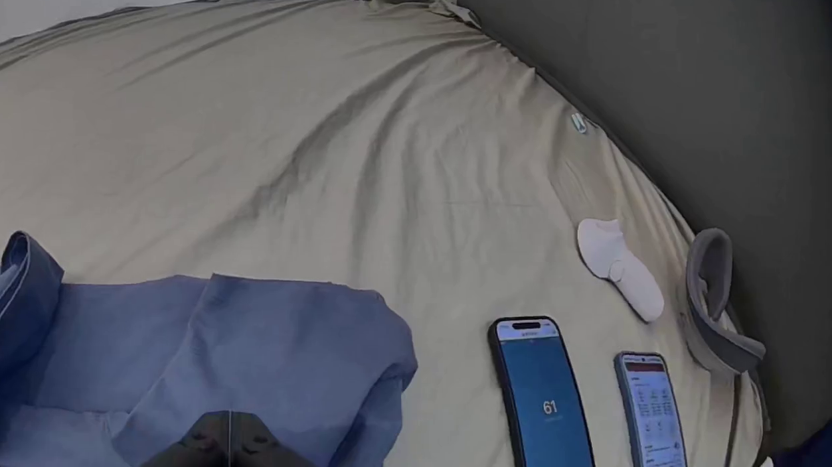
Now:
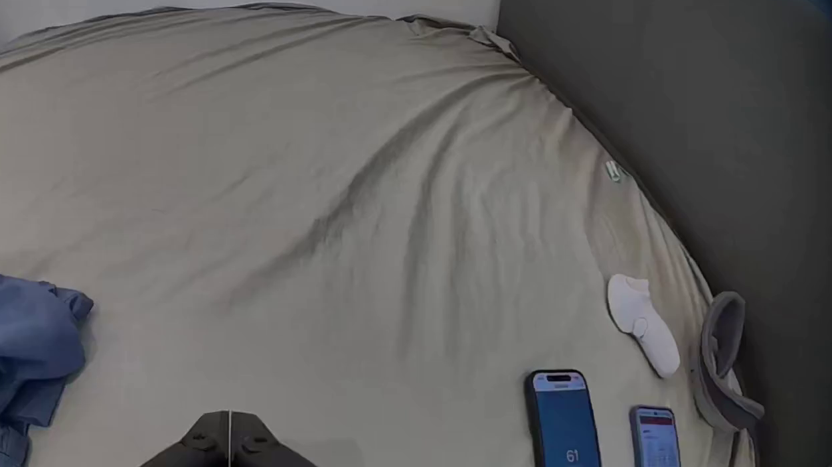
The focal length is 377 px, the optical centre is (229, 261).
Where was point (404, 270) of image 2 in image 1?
[351, 227]
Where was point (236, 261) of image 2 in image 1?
[180, 233]
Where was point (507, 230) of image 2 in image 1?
[463, 182]
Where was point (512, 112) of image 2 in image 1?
[471, 74]
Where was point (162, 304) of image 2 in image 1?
[108, 279]
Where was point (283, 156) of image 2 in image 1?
[230, 133]
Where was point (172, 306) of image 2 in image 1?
[118, 280]
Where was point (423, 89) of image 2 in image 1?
[377, 60]
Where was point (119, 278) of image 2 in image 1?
[70, 260]
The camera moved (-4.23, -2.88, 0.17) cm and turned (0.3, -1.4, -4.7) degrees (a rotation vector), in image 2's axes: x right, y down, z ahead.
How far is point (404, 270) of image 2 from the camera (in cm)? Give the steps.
Match in image 1: (351, 227)
Lens distortion: too large to triangulate
Depth by eye ~ 33.6 cm
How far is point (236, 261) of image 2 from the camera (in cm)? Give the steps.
Match in image 1: (180, 233)
Lens distortion: small
Corrected for the turn = (180, 233) rotated by (-0.3, 1.4, 4.7) degrees = (192, 232)
Disparity in x = 192 - 236 = -44 px
Pixels from centre = 192 - 229 = -37 px
Depth = (focal length * move right - pixels from centre * move ahead) / disparity = (377 * (-4.23) - (-37) * 0.17) / (-44) = (-1594.71 - (-6.29)) / (-44) = -1588.42 / (-44) = 36.1 cm
